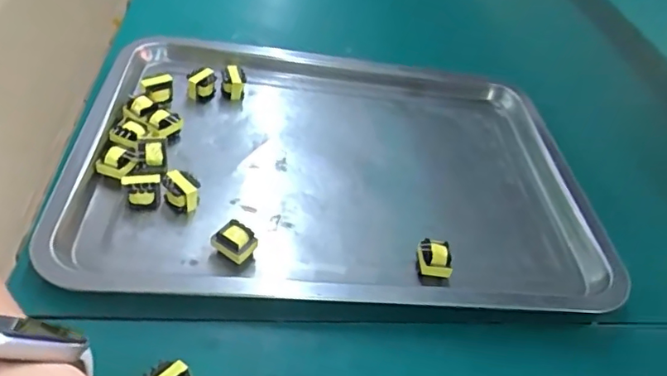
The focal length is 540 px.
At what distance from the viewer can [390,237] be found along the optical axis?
0.374 m

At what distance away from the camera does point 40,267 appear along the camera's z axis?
0.308 metres

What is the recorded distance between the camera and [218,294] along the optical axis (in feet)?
1.026

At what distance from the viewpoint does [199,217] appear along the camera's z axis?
1.231ft

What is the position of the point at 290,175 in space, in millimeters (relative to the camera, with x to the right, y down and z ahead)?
(-33, -10, 415)

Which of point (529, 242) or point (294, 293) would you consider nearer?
point (294, 293)

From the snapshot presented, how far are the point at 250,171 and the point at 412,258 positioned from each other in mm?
138

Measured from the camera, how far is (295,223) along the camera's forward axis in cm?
38.0

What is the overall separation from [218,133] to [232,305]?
6.86 inches

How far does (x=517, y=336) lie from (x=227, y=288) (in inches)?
11.12

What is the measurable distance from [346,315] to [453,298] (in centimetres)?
6.6

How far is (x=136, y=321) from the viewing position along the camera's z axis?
31.0cm

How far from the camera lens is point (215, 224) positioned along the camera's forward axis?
0.369m

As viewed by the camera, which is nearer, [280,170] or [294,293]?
[294,293]

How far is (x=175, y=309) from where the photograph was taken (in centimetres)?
31.0

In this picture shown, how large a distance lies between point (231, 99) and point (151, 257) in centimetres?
18.3

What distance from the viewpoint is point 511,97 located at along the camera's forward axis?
19.69 inches

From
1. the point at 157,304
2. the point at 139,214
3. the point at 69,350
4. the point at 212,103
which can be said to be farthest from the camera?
the point at 212,103

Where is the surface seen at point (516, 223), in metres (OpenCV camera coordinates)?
(0.139, 0.027, 0.408)

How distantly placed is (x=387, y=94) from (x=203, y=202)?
0.213 meters

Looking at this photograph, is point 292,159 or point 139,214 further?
point 292,159

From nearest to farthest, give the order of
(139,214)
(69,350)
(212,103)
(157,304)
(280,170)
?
(69,350) → (157,304) → (139,214) → (280,170) → (212,103)

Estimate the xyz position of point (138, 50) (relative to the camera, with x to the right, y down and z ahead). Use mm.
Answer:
(-170, -120, 470)
